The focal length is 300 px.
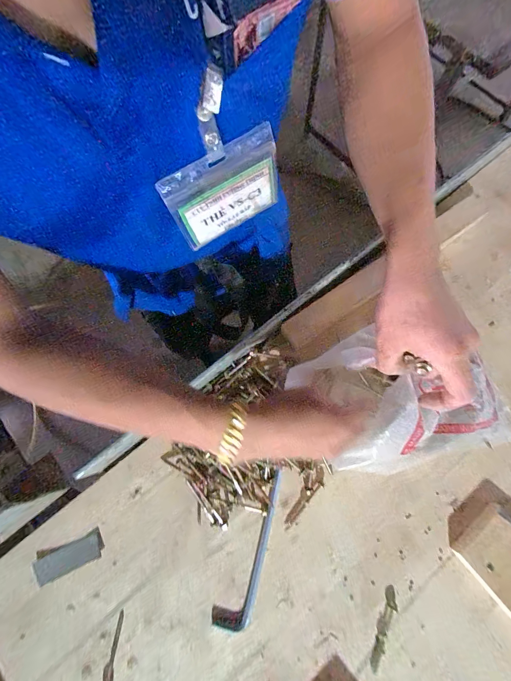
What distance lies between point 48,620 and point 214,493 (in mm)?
227

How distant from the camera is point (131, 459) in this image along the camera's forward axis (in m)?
0.378

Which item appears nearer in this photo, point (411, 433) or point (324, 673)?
point (411, 433)

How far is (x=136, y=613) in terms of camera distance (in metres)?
0.341

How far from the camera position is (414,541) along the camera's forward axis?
35.0 cm

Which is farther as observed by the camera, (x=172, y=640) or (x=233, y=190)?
(x=172, y=640)

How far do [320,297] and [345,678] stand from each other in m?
0.422

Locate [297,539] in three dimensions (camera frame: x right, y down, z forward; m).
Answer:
(0.049, 0.234, 0.351)

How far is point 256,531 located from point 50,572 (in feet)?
0.805

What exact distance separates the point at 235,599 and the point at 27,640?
23.5cm

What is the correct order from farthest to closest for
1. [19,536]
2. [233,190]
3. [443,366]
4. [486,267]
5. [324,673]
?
[486,267] > [19,536] > [324,673] > [233,190] > [443,366]

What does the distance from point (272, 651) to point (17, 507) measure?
0.306 meters

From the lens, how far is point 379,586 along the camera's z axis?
1.112ft

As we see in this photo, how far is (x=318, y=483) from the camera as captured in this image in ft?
1.194

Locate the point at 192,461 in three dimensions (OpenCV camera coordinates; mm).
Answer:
(-75, 144, 356)

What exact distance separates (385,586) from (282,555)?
0.120m

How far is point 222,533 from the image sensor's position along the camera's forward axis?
354 mm

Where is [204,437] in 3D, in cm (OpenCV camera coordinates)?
(-4.3, 8.1, 25.2)

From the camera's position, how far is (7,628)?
1.087 feet

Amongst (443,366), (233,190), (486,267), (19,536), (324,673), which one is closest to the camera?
(443,366)

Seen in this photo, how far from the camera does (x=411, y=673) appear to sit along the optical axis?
317 mm

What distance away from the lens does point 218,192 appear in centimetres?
25.7

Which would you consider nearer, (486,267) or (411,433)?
(411,433)
